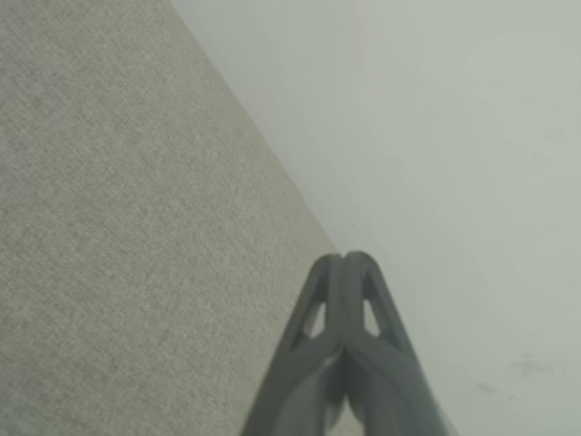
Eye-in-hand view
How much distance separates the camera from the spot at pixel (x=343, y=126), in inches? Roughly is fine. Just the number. 25
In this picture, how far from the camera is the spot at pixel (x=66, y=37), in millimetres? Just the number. 255
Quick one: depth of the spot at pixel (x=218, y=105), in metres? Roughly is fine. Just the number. 0.36
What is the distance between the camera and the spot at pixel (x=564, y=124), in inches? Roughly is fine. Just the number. 23
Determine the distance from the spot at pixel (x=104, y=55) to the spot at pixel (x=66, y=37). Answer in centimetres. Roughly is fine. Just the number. 2
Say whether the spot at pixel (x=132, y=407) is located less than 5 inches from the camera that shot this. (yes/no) no
